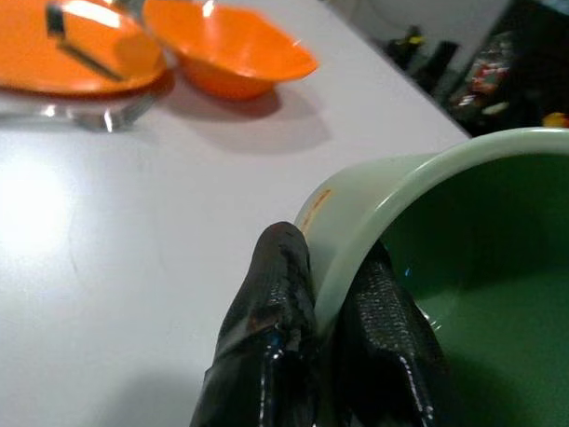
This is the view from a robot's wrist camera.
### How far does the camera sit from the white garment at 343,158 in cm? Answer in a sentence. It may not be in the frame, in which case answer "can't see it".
can't see it

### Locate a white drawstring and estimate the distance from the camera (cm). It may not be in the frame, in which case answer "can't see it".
can't see it

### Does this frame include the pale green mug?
Yes

